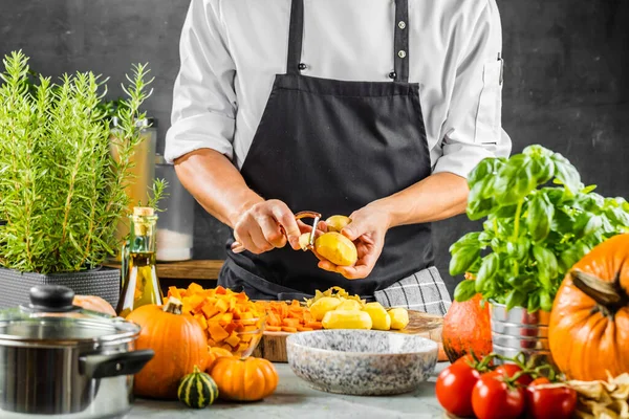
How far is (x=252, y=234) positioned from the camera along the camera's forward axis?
1.94 meters

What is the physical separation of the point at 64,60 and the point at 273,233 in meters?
2.47

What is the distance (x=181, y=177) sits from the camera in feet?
7.64

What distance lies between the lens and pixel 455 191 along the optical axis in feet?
7.48

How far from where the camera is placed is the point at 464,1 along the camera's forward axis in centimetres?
236

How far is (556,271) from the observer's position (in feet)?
3.82

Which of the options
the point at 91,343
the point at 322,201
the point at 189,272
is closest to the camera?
the point at 91,343

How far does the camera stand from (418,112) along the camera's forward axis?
7.63 feet

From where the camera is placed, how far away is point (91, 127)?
1.68 metres

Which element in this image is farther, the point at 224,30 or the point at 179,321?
the point at 224,30

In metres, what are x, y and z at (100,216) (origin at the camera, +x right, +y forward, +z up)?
(-0.43, 1.68, -0.01)

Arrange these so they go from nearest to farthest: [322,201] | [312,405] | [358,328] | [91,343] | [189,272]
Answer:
1. [91,343]
2. [312,405]
3. [358,328]
4. [322,201]
5. [189,272]

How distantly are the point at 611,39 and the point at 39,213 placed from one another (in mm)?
2827

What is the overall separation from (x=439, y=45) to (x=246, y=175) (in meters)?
0.64

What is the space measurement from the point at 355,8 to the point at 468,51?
341 millimetres

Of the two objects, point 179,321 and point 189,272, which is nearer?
point 179,321

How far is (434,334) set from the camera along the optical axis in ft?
5.58

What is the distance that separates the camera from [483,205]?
1.19m

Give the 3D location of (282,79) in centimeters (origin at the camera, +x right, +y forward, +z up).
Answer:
(-9, 230, 36)

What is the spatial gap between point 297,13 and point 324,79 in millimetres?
201

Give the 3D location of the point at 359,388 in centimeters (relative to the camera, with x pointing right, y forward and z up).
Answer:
(7, 127, -27)

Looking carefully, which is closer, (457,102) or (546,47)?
(457,102)

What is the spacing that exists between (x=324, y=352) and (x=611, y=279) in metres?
0.42
